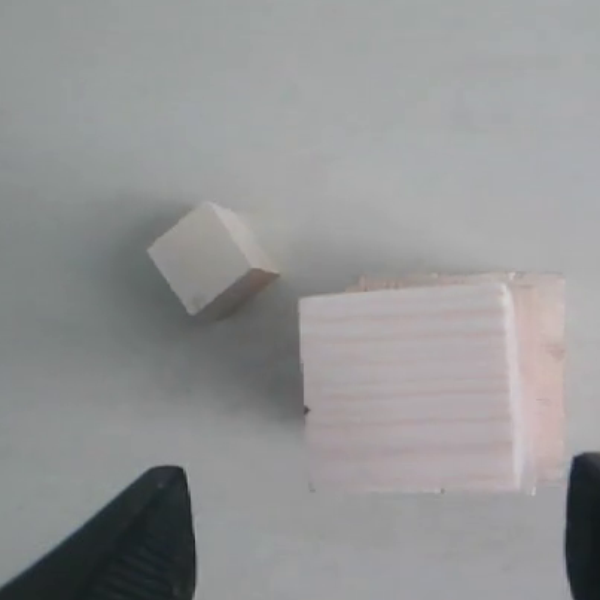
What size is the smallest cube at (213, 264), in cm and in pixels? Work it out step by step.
Physical size ≈ 5.3 cm
Endpoints: (181, 218), (242, 304)
Apparent size = √((242 - 181)² + (304 - 218)²) = 105 px
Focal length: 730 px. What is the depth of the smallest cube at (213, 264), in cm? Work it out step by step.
Distance = focal length × physical size / apparent size = 730 × 5.3 / 105 = 36.8 cm
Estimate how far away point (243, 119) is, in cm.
39.0
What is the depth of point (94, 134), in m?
0.409
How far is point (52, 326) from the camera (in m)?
0.411
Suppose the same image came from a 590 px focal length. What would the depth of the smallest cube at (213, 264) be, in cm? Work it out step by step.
Distance = focal length × physical size / apparent size = 590 × 5.3 / 105 = 29.8 cm
